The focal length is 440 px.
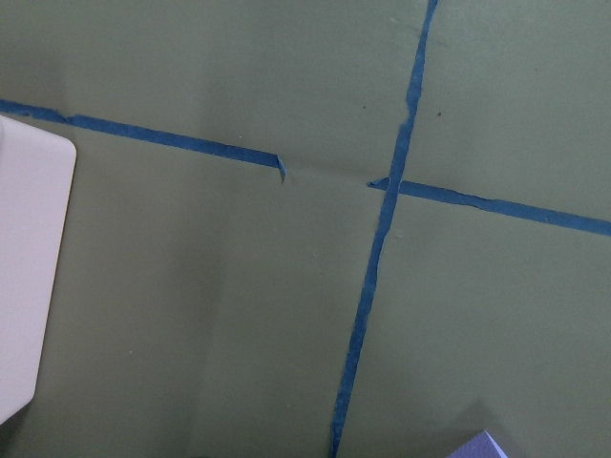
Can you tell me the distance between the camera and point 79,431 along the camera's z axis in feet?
1.199

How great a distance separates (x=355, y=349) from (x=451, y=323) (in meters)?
0.074

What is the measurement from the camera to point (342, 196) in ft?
1.093

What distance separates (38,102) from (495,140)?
355 mm

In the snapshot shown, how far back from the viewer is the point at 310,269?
0.339 m

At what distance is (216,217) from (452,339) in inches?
7.95

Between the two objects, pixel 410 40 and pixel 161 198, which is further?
pixel 161 198

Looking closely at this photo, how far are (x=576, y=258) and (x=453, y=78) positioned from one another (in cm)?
15.7

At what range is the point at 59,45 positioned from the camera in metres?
0.350

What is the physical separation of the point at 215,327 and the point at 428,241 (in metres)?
0.178

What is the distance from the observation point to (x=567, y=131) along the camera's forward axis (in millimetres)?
315

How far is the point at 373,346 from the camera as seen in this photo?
0.337 m

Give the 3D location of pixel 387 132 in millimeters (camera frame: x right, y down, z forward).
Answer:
(60, -71, 327)

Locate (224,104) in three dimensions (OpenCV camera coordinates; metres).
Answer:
(-0.063, -0.095, 0.339)

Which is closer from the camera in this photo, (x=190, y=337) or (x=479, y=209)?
(x=479, y=209)

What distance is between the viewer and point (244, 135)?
33.8cm

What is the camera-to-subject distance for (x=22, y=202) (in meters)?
0.295

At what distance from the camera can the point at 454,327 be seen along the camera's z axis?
330mm

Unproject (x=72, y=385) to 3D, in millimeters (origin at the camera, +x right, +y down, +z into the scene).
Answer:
(-194, 131, 364)

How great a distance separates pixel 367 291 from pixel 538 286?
12.5 cm

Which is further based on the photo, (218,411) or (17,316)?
(218,411)
